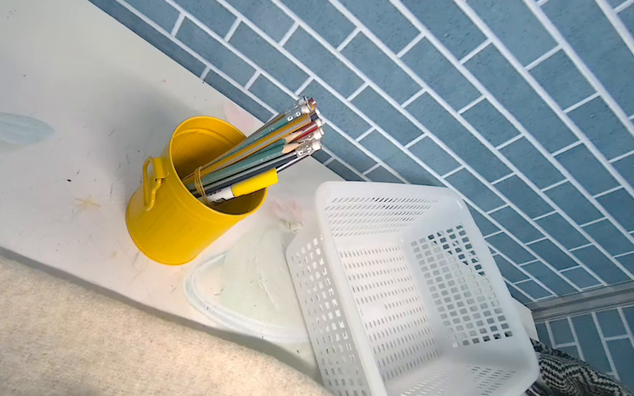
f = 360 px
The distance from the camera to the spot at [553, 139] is 58.6 cm.
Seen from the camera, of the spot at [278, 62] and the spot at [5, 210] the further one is the spot at [278, 62].
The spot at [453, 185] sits 66.2 cm from the camera.
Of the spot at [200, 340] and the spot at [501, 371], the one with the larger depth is the spot at [501, 371].
